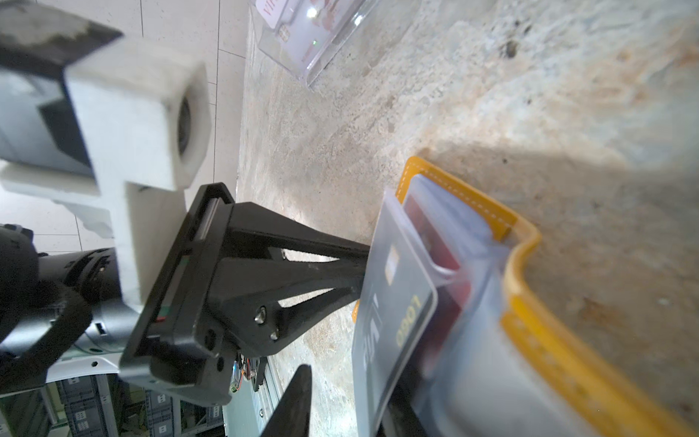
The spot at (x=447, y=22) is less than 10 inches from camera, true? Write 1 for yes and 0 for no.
1

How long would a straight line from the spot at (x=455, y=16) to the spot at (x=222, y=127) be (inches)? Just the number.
23

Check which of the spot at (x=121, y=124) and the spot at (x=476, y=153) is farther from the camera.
spot at (x=476, y=153)

